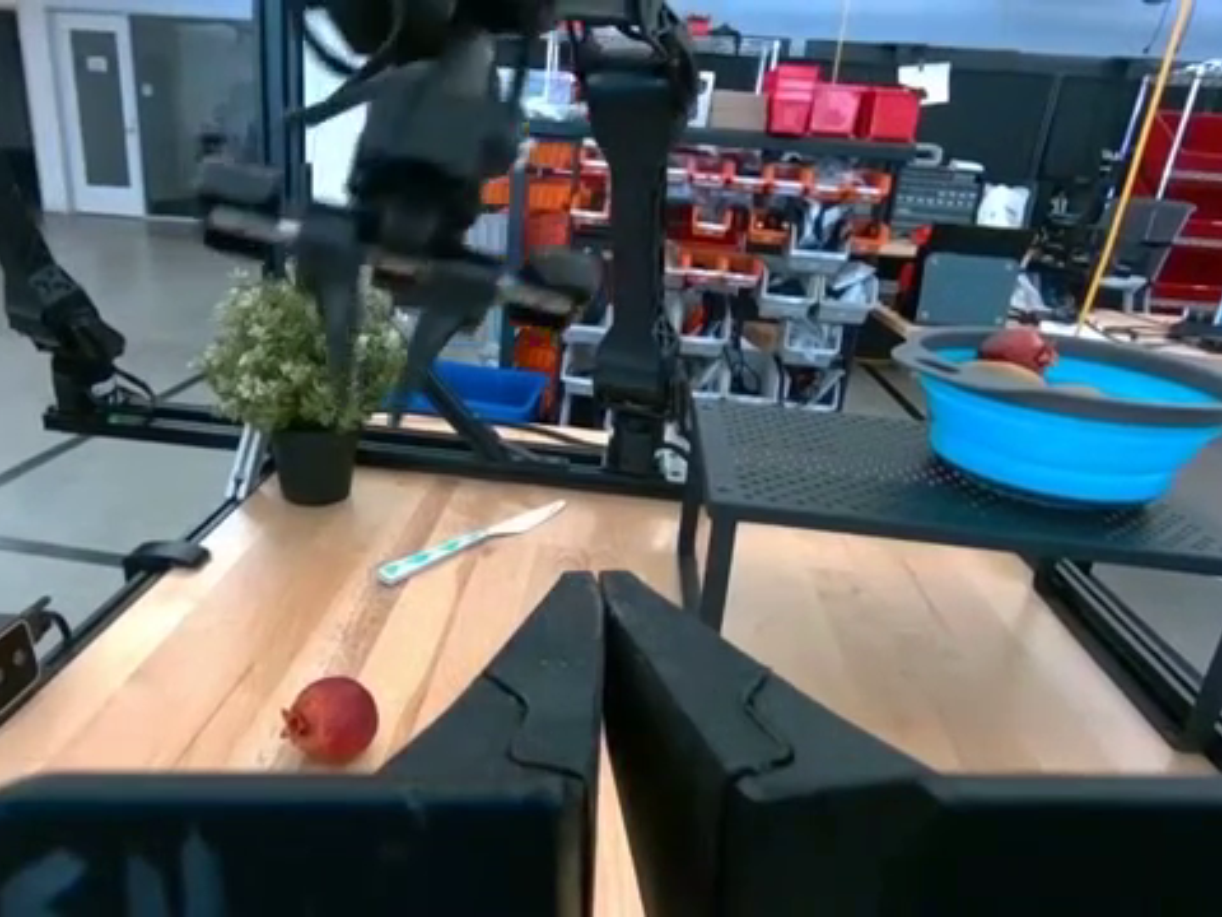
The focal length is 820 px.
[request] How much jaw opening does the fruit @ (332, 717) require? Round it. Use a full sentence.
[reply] A grasp on the fruit @ (332, 717) requires a jaw opening of about 2 inches.
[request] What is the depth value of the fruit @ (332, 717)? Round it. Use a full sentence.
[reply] Seen from the camera, the fruit @ (332, 717) lies at a depth of 17 inches.
